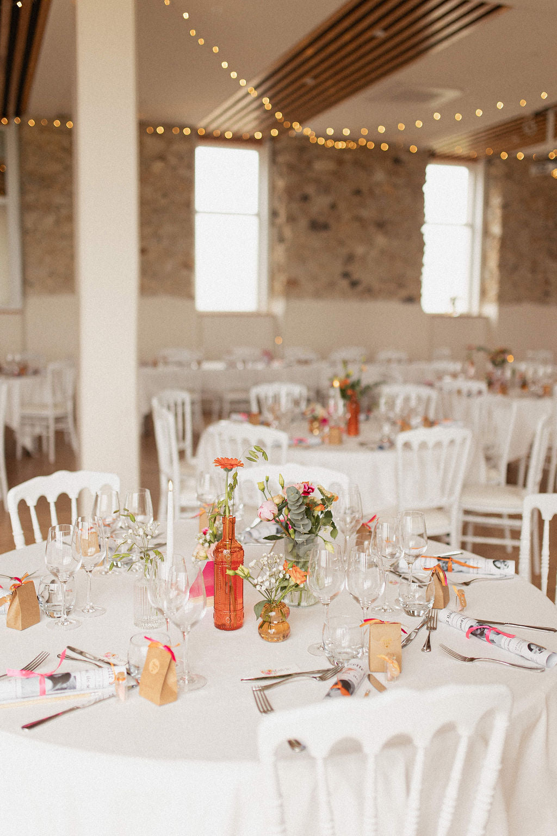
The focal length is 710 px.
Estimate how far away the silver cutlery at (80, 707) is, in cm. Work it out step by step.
Edge pixels: (22, 729), (136, 686)
Physical span ≈ 22.7 cm
Span in pixels = √((136 − 22)² + (729 − 686)²) = 122 px
Depth = focal length × physical span ÷ span in pixels = 710 × 22.7 ÷ 122 = 132.1 cm
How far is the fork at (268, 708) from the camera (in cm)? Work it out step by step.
Edge pixels: (277, 682), (297, 751)
Physical span ≈ 13.7 cm
Span in pixels = √((297 − 277)² + (751 − 682)²) = 72 px
Depth = focal length × physical span ÷ span in pixels = 710 × 13.7 ÷ 72 = 135.1 cm
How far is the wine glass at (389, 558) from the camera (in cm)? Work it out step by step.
Edge pixels: (389, 517), (387, 613)
Physical span ≈ 24.5 cm
Span in pixels = √((389 − 387)² + (613 − 517)²) = 96 px
Depth = focal length × physical span ÷ span in pixels = 710 × 24.5 ÷ 96 = 181.2 cm
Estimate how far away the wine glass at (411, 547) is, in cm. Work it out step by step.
Edge pixels: (404, 511), (410, 583)
Physical span ≈ 18.9 cm
Span in pixels = √((410 − 404)² + (583 − 511)²) = 72 px
Depth = focal length × physical span ÷ span in pixels = 710 × 18.9 ÷ 72 = 186.4 cm
